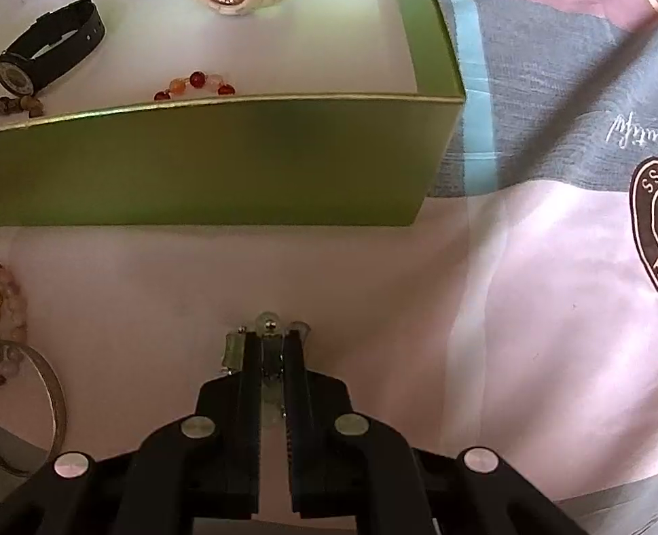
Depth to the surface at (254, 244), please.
Roughly 15.7 cm
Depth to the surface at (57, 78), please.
Roughly 18.2 cm
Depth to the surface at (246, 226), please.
Roughly 15.9 cm
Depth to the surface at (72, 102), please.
Roughly 18.1 cm
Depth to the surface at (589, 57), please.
Roughly 19.9 cm
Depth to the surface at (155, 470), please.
Roughly 6.2 cm
